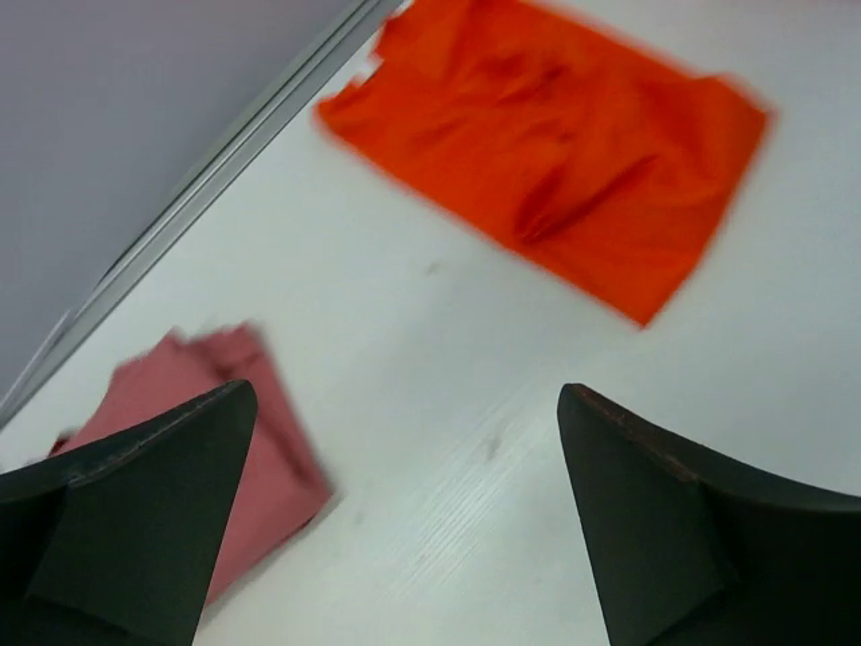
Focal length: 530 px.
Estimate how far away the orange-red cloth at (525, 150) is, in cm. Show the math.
Physical size ≈ 20.8 cm
Endpoints: (481, 230), (595, 28)
Apparent size = √((595 − 481)² + (230 − 28)²) = 232 px
Depth = focal length × physical size ÷ apparent size = 530 × 20.8 ÷ 232 = 47.5 cm
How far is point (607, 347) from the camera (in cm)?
40.7
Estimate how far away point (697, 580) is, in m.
0.07
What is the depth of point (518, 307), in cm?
43.6
